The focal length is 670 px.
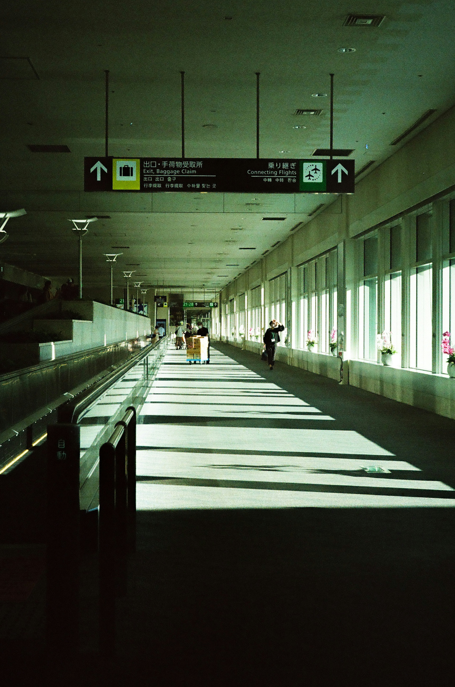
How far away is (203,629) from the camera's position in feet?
10.2

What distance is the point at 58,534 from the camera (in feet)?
8.69

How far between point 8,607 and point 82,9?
647cm

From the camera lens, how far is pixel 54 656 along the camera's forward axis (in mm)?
2689

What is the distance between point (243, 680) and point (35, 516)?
2.97 meters

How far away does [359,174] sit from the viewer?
16.1 metres

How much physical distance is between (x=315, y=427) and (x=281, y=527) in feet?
17.3

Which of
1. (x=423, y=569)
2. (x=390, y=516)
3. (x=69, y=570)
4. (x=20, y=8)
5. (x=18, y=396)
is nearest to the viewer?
(x=69, y=570)

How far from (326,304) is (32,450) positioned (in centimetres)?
1622

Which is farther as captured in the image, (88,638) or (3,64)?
(3,64)

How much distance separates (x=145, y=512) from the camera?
5188 millimetres

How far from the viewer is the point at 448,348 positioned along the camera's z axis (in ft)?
35.9

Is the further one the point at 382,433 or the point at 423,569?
the point at 382,433

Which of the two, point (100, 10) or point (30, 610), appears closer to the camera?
point (30, 610)

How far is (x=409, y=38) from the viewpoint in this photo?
26.8 ft

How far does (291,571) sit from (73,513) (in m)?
1.73

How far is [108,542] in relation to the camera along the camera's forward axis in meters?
2.79

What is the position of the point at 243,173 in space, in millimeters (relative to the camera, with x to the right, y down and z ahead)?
(235, -2550, 10000)

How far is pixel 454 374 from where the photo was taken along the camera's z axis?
10.9 meters

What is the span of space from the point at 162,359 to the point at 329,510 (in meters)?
23.9

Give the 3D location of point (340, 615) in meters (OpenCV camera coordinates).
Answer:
(0.56, 1.34, 3.29)

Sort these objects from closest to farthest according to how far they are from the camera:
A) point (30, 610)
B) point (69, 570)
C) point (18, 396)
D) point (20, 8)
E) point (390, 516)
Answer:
point (69, 570) < point (30, 610) < point (390, 516) < point (20, 8) < point (18, 396)

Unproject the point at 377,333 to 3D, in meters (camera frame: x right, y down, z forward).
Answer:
(3.63, -0.24, 16.14)
